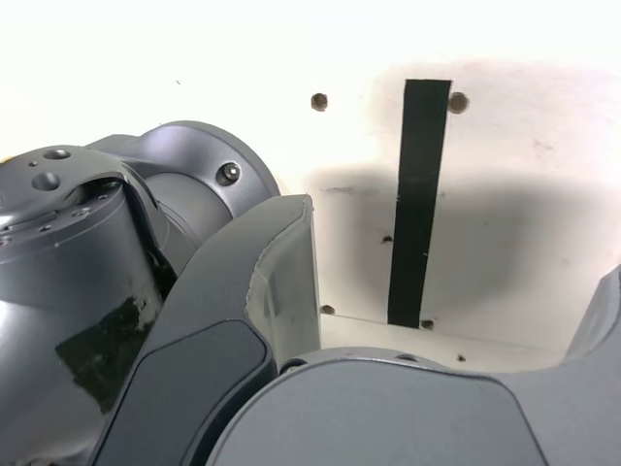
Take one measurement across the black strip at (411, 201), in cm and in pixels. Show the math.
Actual size ≈ 1.9 cm
Edge pixels: (397, 200), (434, 204)
Apparent size = √((434 - 397)² + (204 - 200)²) = 37 px
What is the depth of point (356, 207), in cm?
21.1
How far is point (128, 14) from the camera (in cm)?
19.0
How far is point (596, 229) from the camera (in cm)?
18.1
